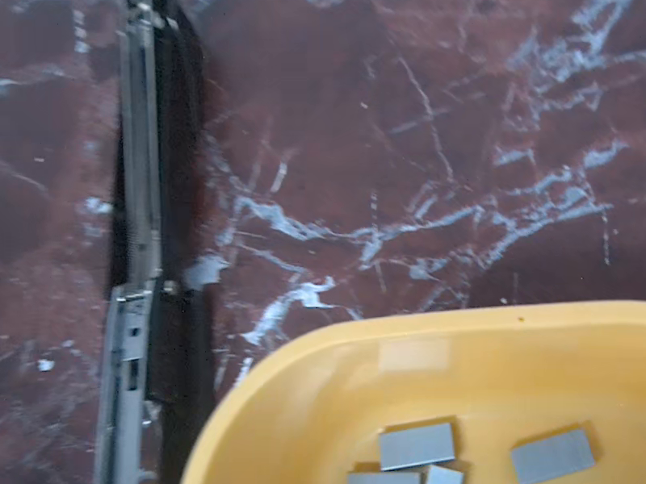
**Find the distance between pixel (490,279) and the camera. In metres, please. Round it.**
0.21m

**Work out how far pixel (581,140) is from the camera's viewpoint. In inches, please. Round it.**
9in

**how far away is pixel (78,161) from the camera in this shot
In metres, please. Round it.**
0.31m

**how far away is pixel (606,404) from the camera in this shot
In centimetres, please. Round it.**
17cm

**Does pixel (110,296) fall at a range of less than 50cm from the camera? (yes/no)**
Yes

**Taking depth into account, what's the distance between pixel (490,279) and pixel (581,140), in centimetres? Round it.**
7cm

